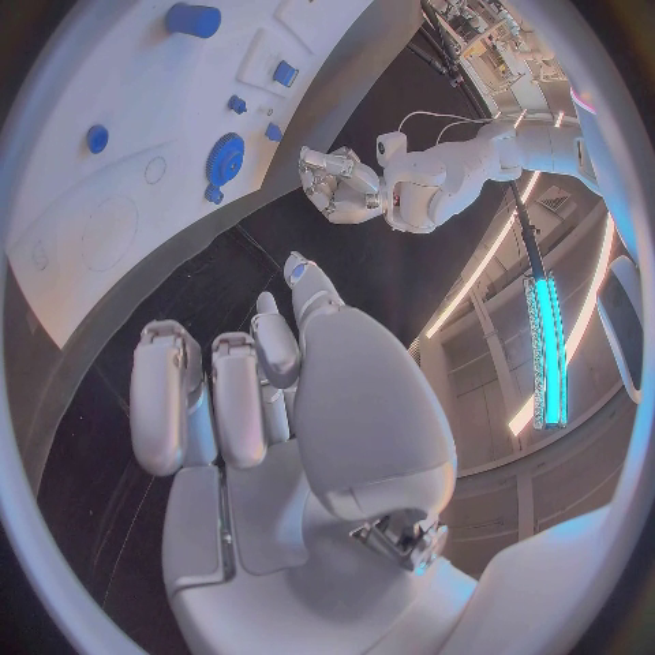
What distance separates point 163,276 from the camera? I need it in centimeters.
Maybe 21.4cm.
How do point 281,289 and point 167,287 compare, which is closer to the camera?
Closer: point 167,287
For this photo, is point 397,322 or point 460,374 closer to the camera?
Point 397,322, it seems.
